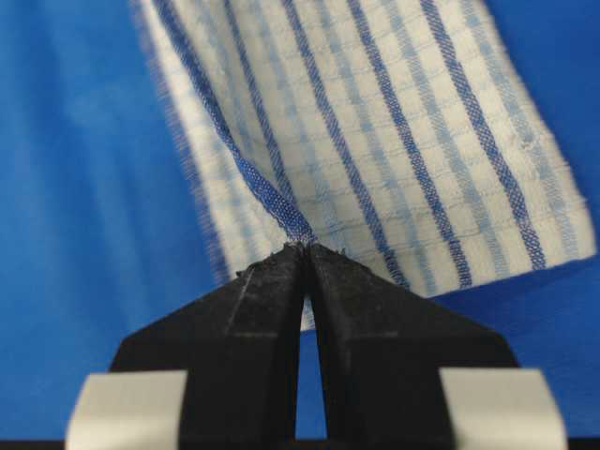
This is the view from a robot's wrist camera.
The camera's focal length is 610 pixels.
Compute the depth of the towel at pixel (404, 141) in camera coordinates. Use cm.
23.8cm.
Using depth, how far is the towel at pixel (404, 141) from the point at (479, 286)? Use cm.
6.3cm.
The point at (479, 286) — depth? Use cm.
22.1cm.
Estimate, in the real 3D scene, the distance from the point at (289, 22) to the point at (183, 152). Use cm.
7.0cm.
